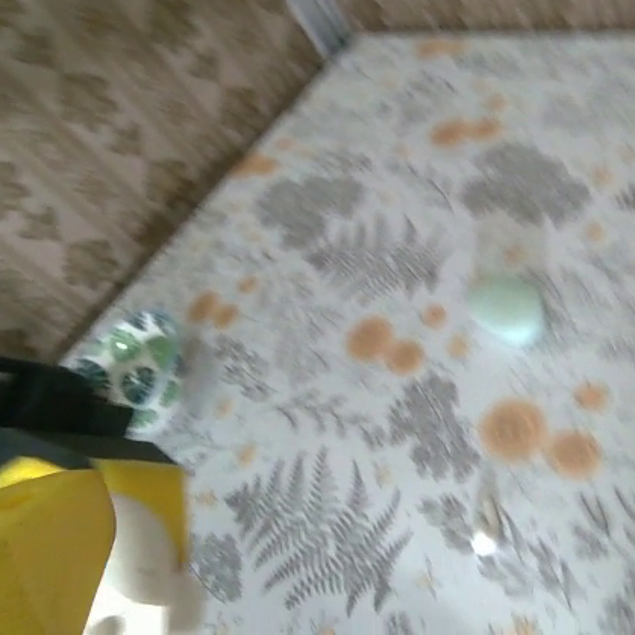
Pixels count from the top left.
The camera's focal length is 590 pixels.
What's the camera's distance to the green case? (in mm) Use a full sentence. The camera's distance to the green case comes out to 406 millimeters.
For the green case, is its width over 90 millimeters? No
